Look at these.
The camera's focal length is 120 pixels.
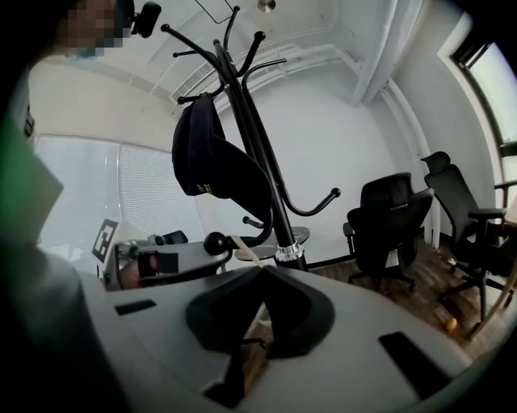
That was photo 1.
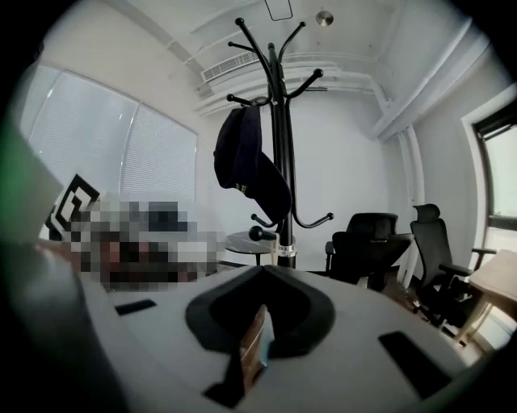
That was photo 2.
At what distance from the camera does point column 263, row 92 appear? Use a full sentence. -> Point column 263, row 92 lies at roughly 1.460 m from the camera.
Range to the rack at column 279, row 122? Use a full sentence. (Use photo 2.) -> The estimated depth of the rack at column 279, row 122 from the camera is 0.263 m.
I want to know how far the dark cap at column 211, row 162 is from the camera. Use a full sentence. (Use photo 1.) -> Relative to the camera, the dark cap at column 211, row 162 sits at a depth of 0.156 m.
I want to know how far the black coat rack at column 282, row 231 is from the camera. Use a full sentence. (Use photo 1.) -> Measured from the camera, the black coat rack at column 282, row 231 is 0.203 m away.
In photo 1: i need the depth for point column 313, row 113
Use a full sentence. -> Looking through the camera, point column 313, row 113 is about 1.368 m away.
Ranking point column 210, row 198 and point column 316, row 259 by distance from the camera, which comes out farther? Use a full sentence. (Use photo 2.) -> Measured from the camera, the farther of point column 210, row 198 and point column 316, row 259 is point column 210, row 198.
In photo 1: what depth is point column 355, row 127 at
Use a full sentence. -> The estimated depth of point column 355, row 127 from the camera is 1.191 m.
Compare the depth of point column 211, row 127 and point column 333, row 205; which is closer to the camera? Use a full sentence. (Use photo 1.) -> For point column 211, row 127 versus point column 333, row 205, closer to the camera is point column 211, row 127.
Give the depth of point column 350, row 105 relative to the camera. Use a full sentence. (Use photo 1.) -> The distance between the lens and point column 350, row 105 is 1.167 m.
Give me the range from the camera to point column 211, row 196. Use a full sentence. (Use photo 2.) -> From where the picture was taken, point column 211, row 196 is about 2.077 m away.
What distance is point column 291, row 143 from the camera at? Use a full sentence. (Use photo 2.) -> The range from the camera to point column 291, row 143 is 0.275 m.
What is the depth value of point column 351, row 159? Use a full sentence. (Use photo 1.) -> The picture puts point column 351, row 159 at a depth of 1.258 m.
